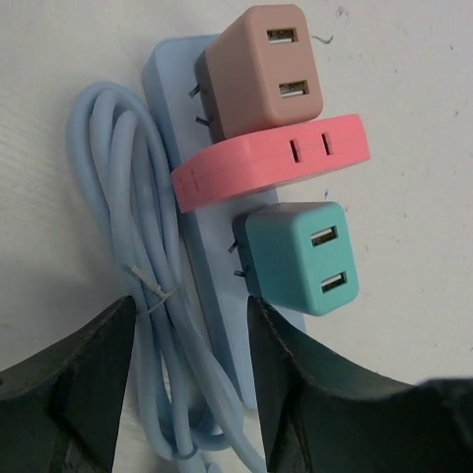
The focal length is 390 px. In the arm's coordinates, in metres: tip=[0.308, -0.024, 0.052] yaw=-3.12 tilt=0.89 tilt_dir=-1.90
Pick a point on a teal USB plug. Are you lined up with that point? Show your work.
Teal USB plug: pixel (293, 245)
Spot straight below the gripper: (180, 297)
Offset right in the image ≈ 0.029 m
Offset up in the image ≈ 0.022 m
Image right, in the arm's axes = (cos(yaw), sin(yaw)) = (cos(-3.12), sin(-3.12)) = (-1.000, -0.022)
Image up, in the arm's axes = (-sin(yaw), cos(yaw)) = (0.022, -1.000)
Move = offset right × image right + offset up × image up = 0.029 × (-1.000, -0.022) + 0.022 × (0.022, -1.000) = (-0.029, -0.023) m
Goal = tip + move = (0.308, -0.024) + (-0.029, -0.023) = (0.279, -0.047) m
Length of the move = √((-0.029)² + (-0.023)²) = 0.037 m
Lined up (within 0.02 m)? 0.037 ≥ 0.02, so no
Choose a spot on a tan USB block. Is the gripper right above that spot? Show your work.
Tan USB block: pixel (256, 73)
Spot straight below the gripper: (180, 297)
Offset right in the image ≈ 0.012 m
Offset up in the image ≈ 0.080 m
Image right, in the arm's axes = (cos(yaw), sin(yaw)) = (cos(-3.12), sin(-3.12)) = (-1.000, -0.022)
Image up, in the arm's axes = (-sin(yaw), cos(yaw)) = (0.022, -1.000)
Move = offset right × image right + offset up × image up = 0.012 × (-1.000, -0.022) + 0.080 × (0.022, -1.000) = (-0.010, -0.080) m
Goal = tip + move = (0.308, -0.024) + (-0.010, -0.080) = (0.298, -0.104) m
Length of the move = √((-0.010)² + (-0.080)²) = 0.081 m
Lined up (within 0.02 m)? 0.081 ≥ 0.02, so no
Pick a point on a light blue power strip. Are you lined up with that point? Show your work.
Light blue power strip: pixel (168, 73)
Spot straight below the gripper: (180, 297)
Offset right in the image ≈ -0.005 m
Offset up in the image ≈ 0.093 m
Image right, in the arm's axes = (cos(yaw), sin(yaw)) = (cos(-3.12), sin(-3.12)) = (-1.000, -0.022)
Image up, in the arm's axes = (-sin(yaw), cos(yaw)) = (0.022, -1.000)
Move = offset right × image right + offset up × image up = -0.005 × (-1.000, -0.022) + 0.093 × (0.022, -1.000) = (0.007, -0.093) m
Goal = tip + move = (0.308, -0.024) + (0.007, -0.093) = (0.315, -0.117) m
Length of the move = √(0.007² + (-0.093)²) = 0.093 m
Lined up (within 0.02 m)? 0.093 ≥ 0.02, so no
